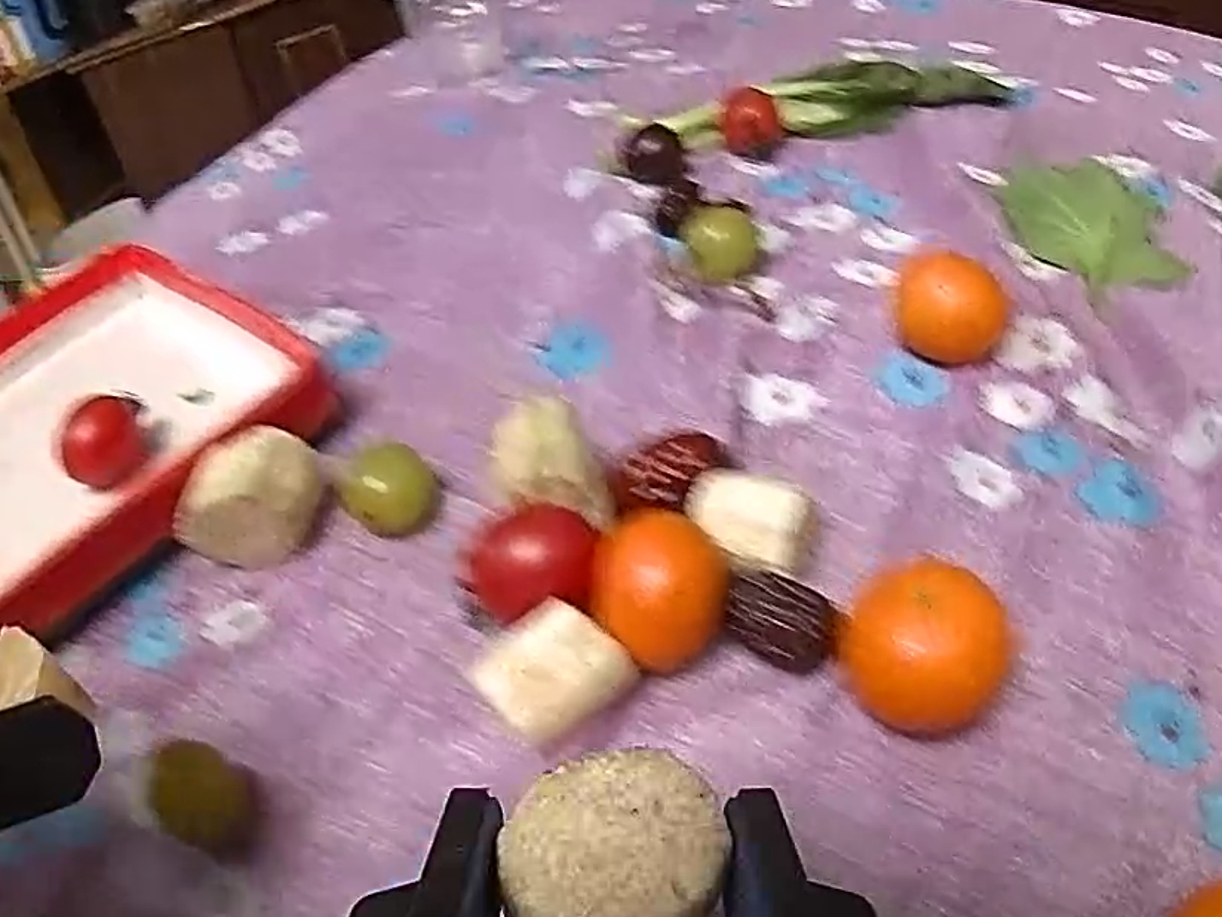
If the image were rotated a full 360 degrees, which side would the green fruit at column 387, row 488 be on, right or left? Left
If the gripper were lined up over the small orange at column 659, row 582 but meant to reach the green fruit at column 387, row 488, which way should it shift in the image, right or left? Left
